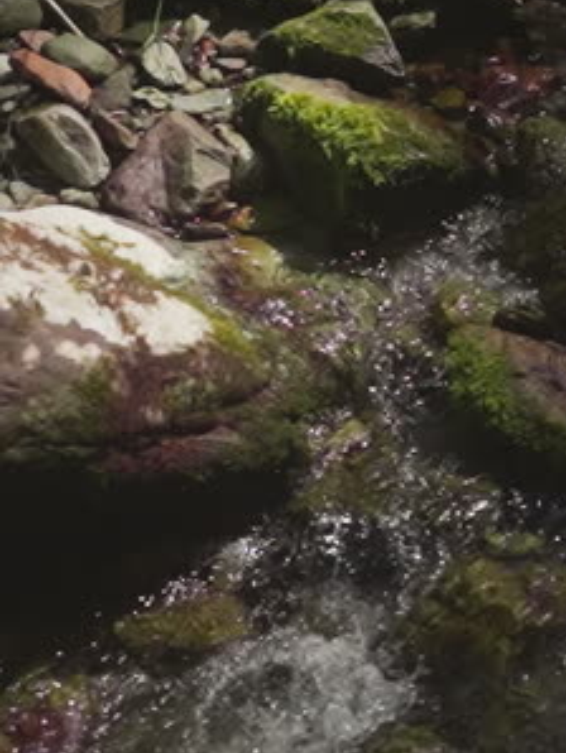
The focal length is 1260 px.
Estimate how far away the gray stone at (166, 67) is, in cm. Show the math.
Edges: (162, 39), (162, 88)
Actual size ≈ 19.0 cm
Size in the image = 88 - 39 = 49 px
Depth = focal length × actual size / size in the image = 1260 × 19.0 / 49 = 488.6 cm
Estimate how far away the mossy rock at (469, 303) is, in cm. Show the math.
Edges: (429, 307), (500, 307)
Actual size ≈ 24.7 cm
Size in the image = 500 - 429 = 71 px
Depth = focal length × actual size / size in the image = 1260 × 24.7 / 71 = 438.3 cm
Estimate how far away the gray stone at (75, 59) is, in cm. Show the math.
Edges: (50, 37), (112, 73)
Actual size ≈ 26.6 cm
Size in the image = √((112 - 50)² + (73 - 37)²) = 72 px
Depth = focal length × actual size / size in the image = 1260 × 26.6 / 72 = 465.5 cm
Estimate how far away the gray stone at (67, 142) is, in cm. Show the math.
Edges: (31, 108), (98, 188)
Actual size ≈ 36.3 cm
Size in the image = √((98 - 31)² + (188 - 108)²) = 104 px
Depth = focal length × actual size / size in the image = 1260 × 36.3 / 104 = 439.8 cm
